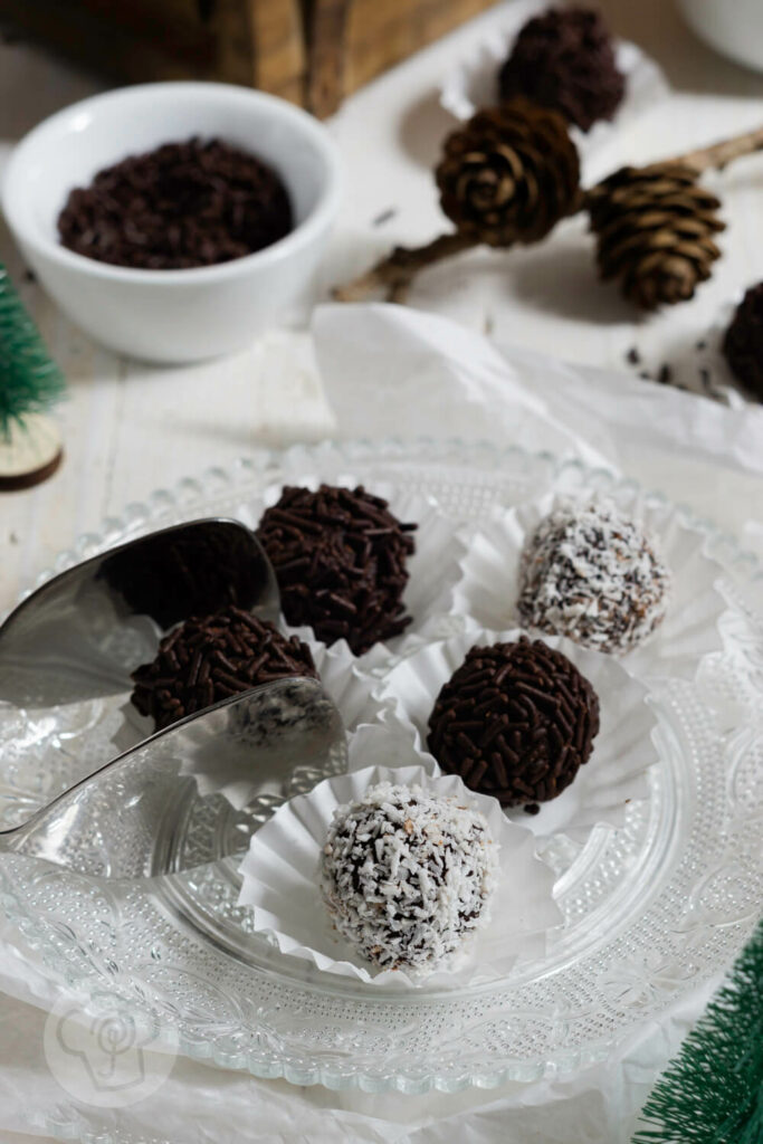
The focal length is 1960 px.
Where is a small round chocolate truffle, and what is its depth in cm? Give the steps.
Location: (409, 876)
Opposite edges: (401, 788), (418, 970)
Apparent size = √((418 - 401)² + (970 - 788)²) = 183 px
True size ≈ 3.1 cm
Depth = focal length · true size / apparent size = 1960 · 3.1 / 183 = 33.2 cm
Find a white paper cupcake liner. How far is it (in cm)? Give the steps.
Location: (311, 918)
Opposite edges: (241, 864), (560, 912)
Apparent size = √((560 - 241)² + (912 - 864)²) = 323 px
True size ≈ 5.7 cm
Depth = focal length · true size / apparent size = 1960 · 5.7 / 323 = 34.6 cm
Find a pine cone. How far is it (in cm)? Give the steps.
Location: (509, 174)
Opposite edges: (458, 228), (563, 120)
Apparent size = √((563 - 458)² + (228 - 120)²) = 151 px
True size ≈ 3.9 cm
Depth = focal length · true size / apparent size = 1960 · 3.9 / 151 = 50.6 cm
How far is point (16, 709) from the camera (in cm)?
38.1
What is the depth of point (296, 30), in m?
0.559
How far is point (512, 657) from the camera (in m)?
0.368
